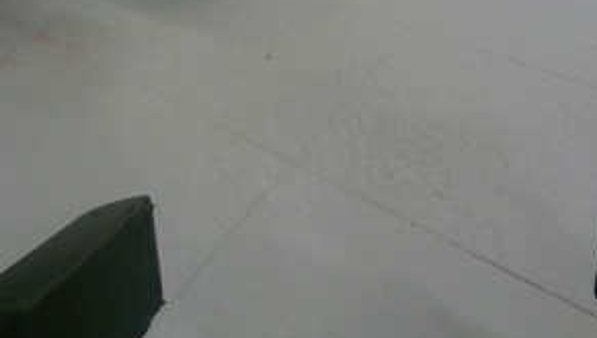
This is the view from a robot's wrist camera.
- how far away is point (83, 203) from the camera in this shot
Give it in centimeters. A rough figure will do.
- 19 centimeters
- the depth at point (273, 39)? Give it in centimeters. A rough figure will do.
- 23 centimeters
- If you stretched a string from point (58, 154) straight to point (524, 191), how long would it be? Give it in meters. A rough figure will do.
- 0.20 meters
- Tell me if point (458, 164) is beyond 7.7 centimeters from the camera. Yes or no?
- yes
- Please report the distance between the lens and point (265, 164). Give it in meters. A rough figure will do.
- 0.19 meters
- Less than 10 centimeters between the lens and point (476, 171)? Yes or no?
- no
